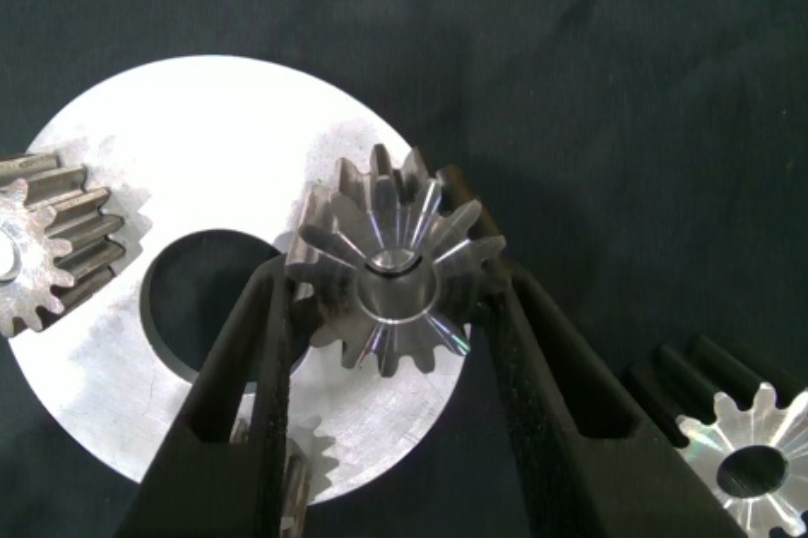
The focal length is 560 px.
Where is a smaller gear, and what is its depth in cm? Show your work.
Pixel: (16, 251)
Endpoints: (4, 160), (24, 328)
Size in the image = √((24 − 4)² + (328 − 160)²) = 169 px
Actual size ≈ 4.1 cm
Distance = focal length × actual size ÷ size in the image = 560 × 4.1 ÷ 169 = 13.6 cm
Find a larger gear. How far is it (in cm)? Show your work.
Pixel: (386, 256)
Endpoints: (360, 360), (426, 171)
Size in the image = √((426 − 360)² + (360 − 171)²) = 200 px
Actual size ≈ 3.9 cm
Distance = focal length × actual size ÷ size in the image = 560 × 3.9 ÷ 200 = 10.9 cm
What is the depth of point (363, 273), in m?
0.103
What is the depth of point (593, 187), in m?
0.148
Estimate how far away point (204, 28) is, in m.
0.143
